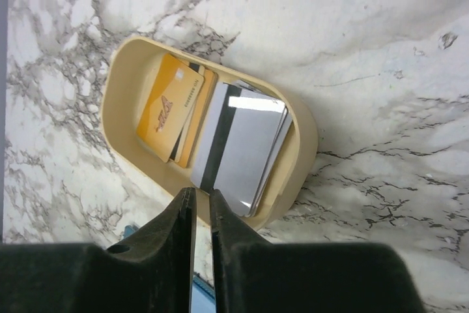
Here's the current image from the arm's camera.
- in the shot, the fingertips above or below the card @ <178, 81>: below
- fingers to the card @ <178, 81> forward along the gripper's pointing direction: 127 millimeters
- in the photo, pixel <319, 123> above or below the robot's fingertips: above
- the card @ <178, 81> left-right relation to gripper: left
